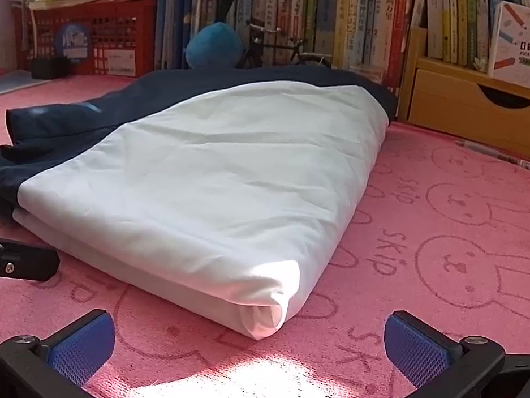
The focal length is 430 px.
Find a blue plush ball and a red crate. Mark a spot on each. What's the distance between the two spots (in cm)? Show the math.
Blue plush ball: pixel (218, 46), depth ≈ 53.4 cm
Red crate: pixel (104, 36), depth ≈ 62.3 cm
Offset across the image ≈ 20.7 cm
Depth offset = 62.3 - 53.4 = 8.9 cm
Distance = √(offset across the image² + depth offset²) = √(20.7² + 8.9²) = 22.5 cm
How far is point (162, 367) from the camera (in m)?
0.171
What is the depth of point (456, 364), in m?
0.076
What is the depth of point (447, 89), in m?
0.449
